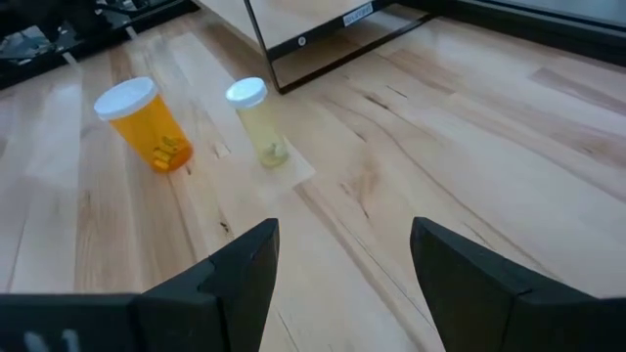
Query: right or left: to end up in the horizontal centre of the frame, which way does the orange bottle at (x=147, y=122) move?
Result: right
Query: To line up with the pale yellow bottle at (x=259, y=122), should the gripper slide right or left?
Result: left
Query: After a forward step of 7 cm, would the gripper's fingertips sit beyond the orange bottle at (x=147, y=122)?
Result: no
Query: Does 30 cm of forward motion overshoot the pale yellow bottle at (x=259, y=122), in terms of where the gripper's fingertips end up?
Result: yes
